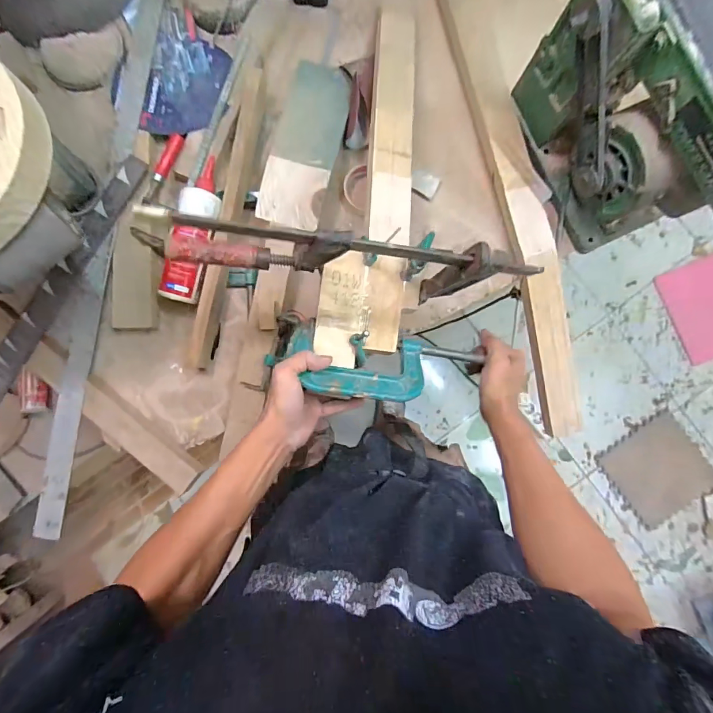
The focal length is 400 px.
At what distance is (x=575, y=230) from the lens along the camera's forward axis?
0.693m

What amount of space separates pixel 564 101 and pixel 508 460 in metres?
0.525

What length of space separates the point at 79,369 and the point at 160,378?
12.8 cm

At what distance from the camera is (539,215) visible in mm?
672

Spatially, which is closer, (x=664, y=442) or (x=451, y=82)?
(x=451, y=82)

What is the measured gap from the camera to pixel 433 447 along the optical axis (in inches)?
29.47

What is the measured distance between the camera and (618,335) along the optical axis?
1384mm

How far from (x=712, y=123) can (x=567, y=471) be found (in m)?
1.170

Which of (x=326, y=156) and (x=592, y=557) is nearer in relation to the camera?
(x=592, y=557)

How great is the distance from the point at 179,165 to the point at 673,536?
180.1 centimetres

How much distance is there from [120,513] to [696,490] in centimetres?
195.0

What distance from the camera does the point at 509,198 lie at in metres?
0.677

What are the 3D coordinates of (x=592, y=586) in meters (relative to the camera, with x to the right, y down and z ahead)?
(0.220, 0.217, 0.381)

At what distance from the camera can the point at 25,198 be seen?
1.334 feet

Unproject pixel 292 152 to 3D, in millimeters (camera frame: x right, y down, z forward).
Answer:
(-108, -329, 647)

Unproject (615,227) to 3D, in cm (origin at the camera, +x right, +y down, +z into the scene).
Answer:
(40.9, -20.3, 66.5)

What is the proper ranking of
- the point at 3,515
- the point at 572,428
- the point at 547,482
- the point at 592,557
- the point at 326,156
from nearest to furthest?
the point at 592,557
the point at 547,482
the point at 326,156
the point at 572,428
the point at 3,515

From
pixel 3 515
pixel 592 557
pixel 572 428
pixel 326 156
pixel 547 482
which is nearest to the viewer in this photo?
pixel 592 557

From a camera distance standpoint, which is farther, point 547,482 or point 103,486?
point 103,486

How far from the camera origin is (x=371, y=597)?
0.237 meters

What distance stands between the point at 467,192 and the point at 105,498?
143.6 cm

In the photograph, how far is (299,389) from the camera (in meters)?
0.444

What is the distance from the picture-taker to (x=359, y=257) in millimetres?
508
